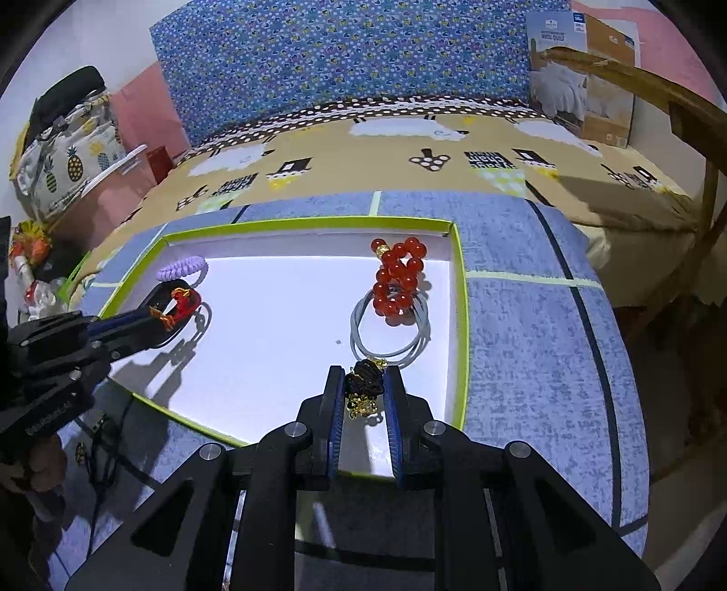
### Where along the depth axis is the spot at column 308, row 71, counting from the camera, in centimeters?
85.5 cm

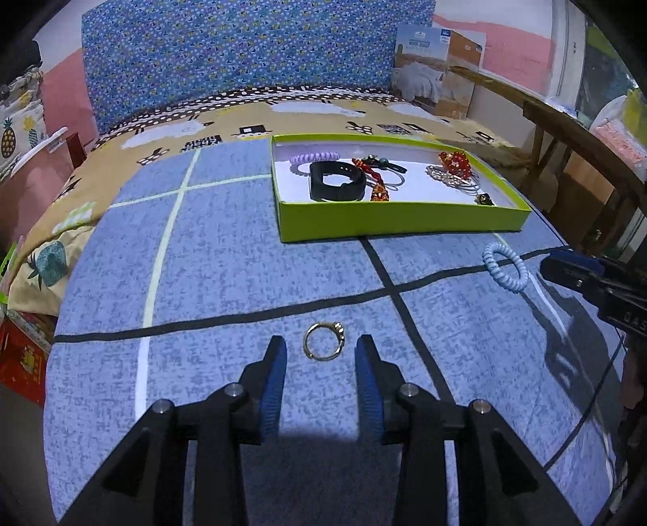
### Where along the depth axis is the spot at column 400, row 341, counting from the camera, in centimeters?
13.0 cm

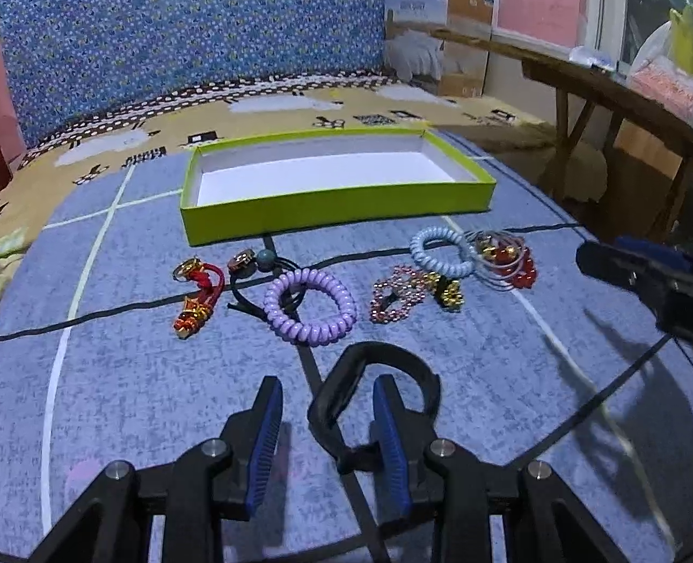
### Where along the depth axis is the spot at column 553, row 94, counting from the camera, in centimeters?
96.1 cm

